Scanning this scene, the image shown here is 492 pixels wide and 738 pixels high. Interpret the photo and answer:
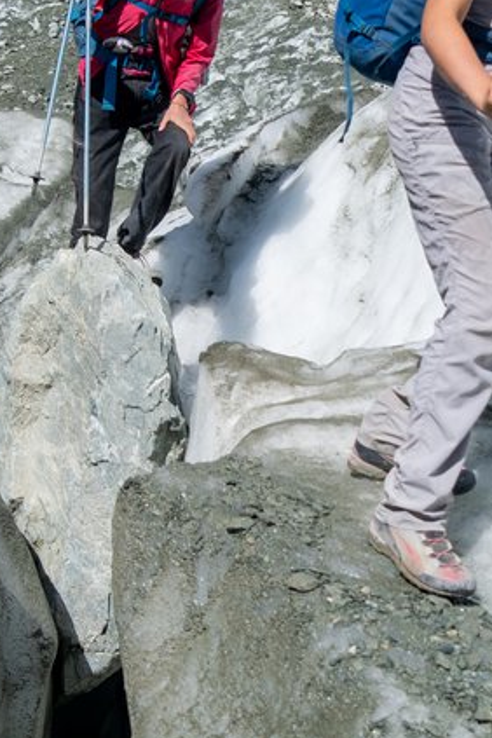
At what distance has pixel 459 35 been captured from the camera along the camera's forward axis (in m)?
4.46

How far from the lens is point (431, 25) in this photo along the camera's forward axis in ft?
14.7

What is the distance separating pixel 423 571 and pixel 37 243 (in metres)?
8.86

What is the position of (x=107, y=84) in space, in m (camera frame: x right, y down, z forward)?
(-0.98, -2.02, 9.66)

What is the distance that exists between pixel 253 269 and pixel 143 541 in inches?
204

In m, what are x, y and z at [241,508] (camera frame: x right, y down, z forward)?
(-0.02, 0.58, 5.61)

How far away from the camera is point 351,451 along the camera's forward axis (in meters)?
6.11

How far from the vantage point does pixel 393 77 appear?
210 inches

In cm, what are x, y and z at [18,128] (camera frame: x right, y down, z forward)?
(-253, -268, 1514)

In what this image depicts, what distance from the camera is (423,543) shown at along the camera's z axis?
4943 mm

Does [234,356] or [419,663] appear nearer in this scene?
[419,663]

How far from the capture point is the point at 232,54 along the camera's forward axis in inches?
638

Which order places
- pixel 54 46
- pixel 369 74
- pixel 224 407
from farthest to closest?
pixel 54 46 > pixel 224 407 > pixel 369 74

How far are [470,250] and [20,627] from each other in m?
2.91

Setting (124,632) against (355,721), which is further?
(124,632)

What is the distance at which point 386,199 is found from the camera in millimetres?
10046

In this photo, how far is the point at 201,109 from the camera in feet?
49.1

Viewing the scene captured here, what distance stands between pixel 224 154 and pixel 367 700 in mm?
8188

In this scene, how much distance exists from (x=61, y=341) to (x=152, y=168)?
181cm

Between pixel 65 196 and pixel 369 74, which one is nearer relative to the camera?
pixel 369 74

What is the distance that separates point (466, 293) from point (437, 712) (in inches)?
59.7

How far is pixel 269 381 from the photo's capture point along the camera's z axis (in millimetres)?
7657

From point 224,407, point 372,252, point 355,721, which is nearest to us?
point 355,721
